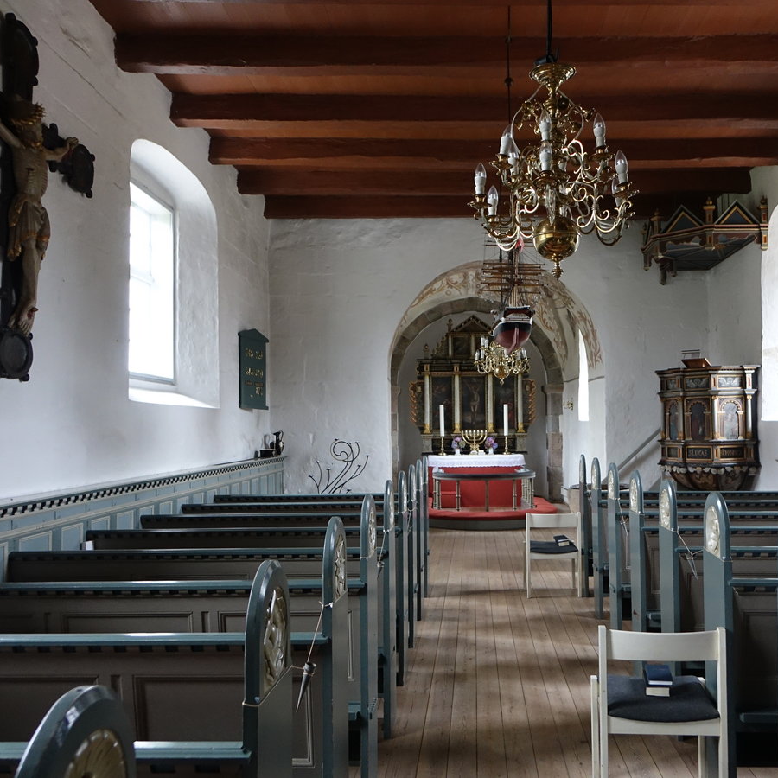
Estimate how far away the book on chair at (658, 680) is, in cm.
275.2
